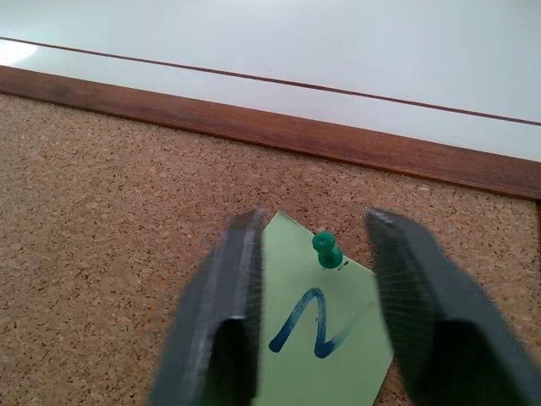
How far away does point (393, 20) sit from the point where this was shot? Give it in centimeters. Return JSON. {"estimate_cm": 19.9}
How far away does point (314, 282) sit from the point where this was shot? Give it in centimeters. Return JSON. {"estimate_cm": 11.1}
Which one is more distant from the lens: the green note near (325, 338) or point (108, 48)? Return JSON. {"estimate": "point (108, 48)"}
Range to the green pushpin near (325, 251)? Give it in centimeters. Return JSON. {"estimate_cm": 10.4}
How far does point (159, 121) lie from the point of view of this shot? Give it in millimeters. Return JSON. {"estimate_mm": 153}
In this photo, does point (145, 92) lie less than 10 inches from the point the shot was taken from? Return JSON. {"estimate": true}
